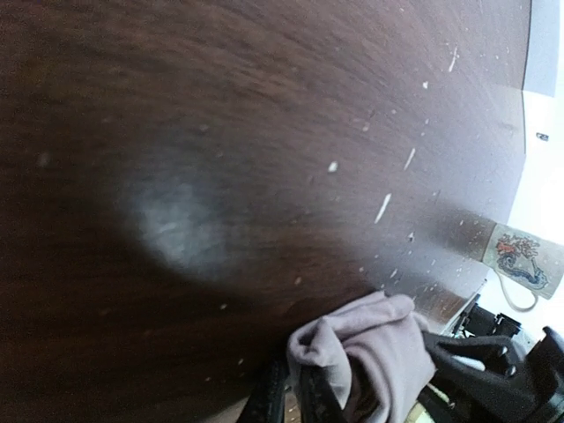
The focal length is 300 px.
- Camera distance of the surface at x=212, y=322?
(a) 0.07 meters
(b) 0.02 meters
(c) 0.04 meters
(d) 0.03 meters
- a
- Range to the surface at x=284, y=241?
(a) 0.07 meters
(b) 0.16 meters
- a
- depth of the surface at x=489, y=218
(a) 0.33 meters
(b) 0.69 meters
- a
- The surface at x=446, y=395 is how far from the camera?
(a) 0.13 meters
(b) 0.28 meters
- a
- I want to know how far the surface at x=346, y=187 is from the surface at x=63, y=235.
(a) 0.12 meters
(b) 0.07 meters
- b
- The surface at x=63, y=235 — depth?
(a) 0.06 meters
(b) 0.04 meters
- b
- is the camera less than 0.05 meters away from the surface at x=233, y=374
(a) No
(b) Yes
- a
